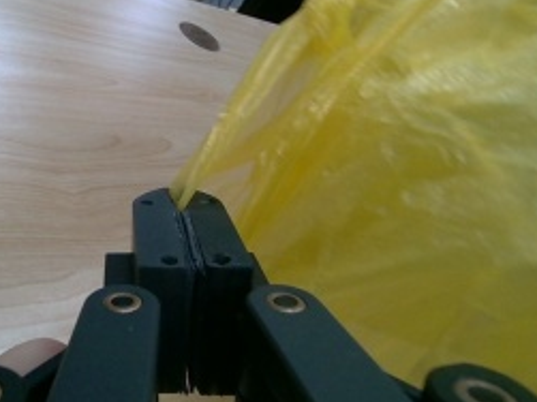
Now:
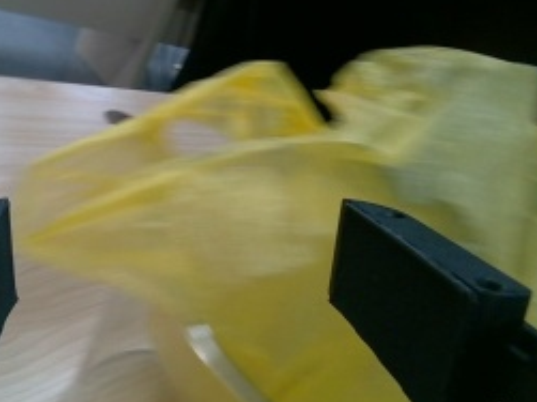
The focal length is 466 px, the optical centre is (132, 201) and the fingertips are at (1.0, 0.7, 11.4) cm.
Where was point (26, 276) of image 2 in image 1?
[89, 198]
